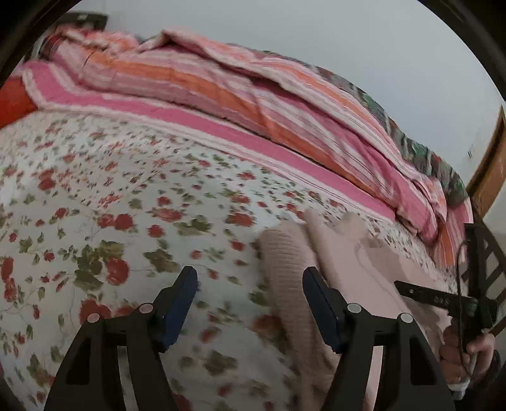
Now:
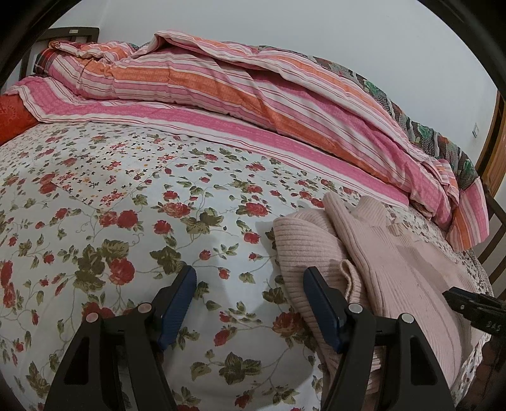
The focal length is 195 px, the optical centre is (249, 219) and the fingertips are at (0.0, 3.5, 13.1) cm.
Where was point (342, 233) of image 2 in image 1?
[318, 247]
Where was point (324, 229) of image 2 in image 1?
[303, 242]
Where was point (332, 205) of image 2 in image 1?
[311, 221]
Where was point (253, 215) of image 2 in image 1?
[240, 225]
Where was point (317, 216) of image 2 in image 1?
[297, 230]
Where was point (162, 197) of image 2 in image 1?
[156, 202]
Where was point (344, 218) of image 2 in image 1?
[322, 234]
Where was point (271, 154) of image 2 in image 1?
[262, 163]
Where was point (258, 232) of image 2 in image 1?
[243, 242]
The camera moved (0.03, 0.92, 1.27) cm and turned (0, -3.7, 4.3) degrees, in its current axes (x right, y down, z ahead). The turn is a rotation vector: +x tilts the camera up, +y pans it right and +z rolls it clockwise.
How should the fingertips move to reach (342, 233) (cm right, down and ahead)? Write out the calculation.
Same point in image 1: (318, 247)
Lens distortion: small
With the camera's turn undone = (318, 247) rotated by (0, 3.7, -4.3) degrees = (334, 242)
Parallax in y = 242 - 233 = 9 px, too small to triangulate
Depth by eye ~ 14.4 cm
Right of the camera ~ 7.4 cm
Down from the camera ~ 1.1 cm
Offset = (right, down, depth) - fingertips = (7.4, 1.1, 14.4) - (0.0, 3.5, 13.1) = (7.4, -2.4, 1.3) cm
Would closing now pinch that exact spot? no
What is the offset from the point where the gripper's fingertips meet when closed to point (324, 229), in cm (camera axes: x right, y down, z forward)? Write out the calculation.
Same point in image 1: (303, 242)
Lens distortion: small
With the camera's turn undone = (303, 242) rotated by (0, 3.7, -4.3) degrees = (318, 238)
Parallax in y = 238 - 229 = 9 px, too small to triangulate
Depth by eye ~ 15.6 cm
Right of the camera ~ 6.3 cm
Down from the camera ~ 0.8 cm
Offset = (right, down, depth) - fingertips = (6.3, 0.8, 15.6) - (0.0, 3.5, 13.1) = (6.3, -2.7, 2.5) cm
Would closing now pinch that exact spot? no
